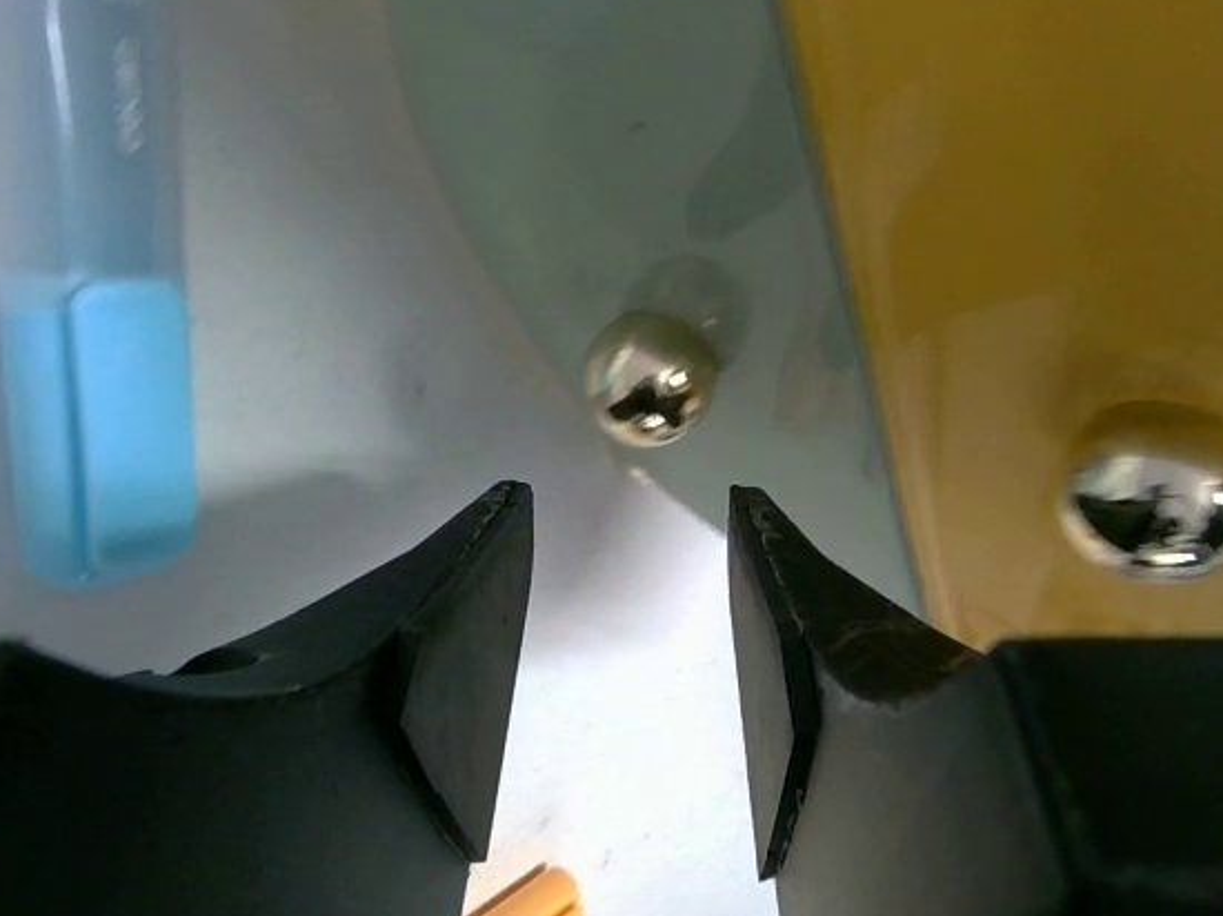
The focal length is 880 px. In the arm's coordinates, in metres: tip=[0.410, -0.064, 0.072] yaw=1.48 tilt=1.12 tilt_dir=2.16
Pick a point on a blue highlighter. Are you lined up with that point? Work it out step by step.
Blue highlighter: at (70, 87)
Spot straight below the gripper: (384, 443)
Gap right in the image ≈ -0.054 m
Gap up in the image ≈ 0.066 m
Image right, in the arm's axes = (cos(yaw), sin(yaw)) = (cos(1.48), sin(1.48)) = (0.091, 0.996)
Image up, in the arm's axes = (-sin(yaw), cos(yaw)) = (-0.996, 0.091)
Move = gap right × image right + gap up × image up = -0.054 × (0.091, 0.996) + 0.066 × (-0.996, 0.091) = (-0.071, -0.048) m
Goal = tip + move = (0.410, -0.064) + (-0.071, -0.048) = (0.339, -0.112) m
Distance to move = √((-0.071)² + (-0.048)²) = 0.086 m
Lined up (within 0.02 m)? 0.086 ≥ 0.02, so no
